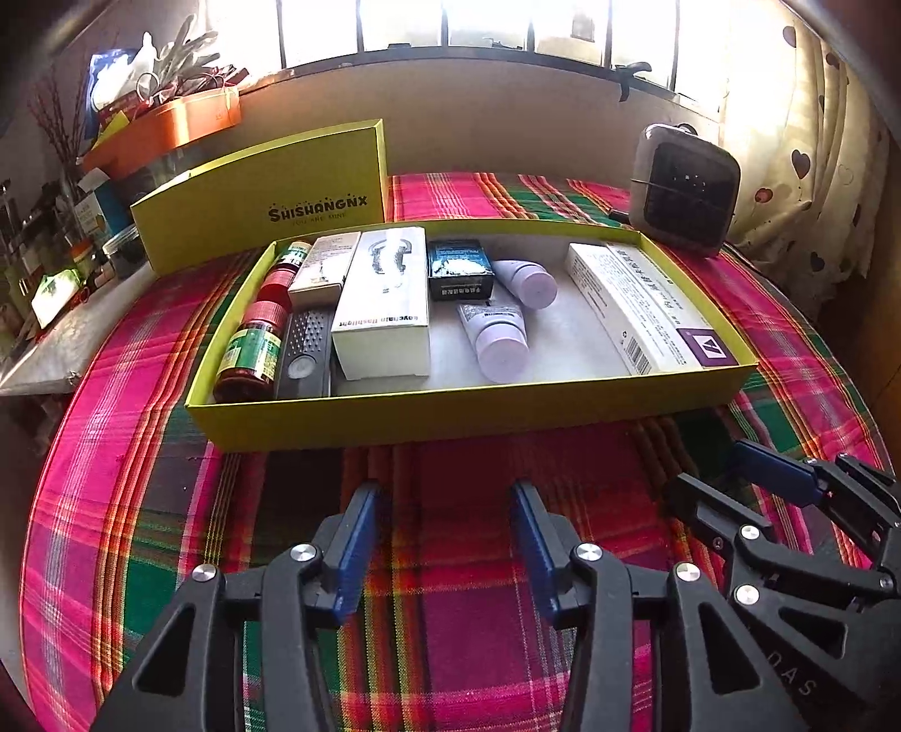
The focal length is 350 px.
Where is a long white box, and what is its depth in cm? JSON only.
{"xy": [380, 329], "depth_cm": 13.9}
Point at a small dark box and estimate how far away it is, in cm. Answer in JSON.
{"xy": [461, 273], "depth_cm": 18.8}
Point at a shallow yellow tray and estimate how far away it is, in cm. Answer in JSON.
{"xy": [511, 407], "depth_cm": 12.7}
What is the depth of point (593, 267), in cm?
19.2
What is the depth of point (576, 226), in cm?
21.7
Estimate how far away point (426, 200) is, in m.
0.34
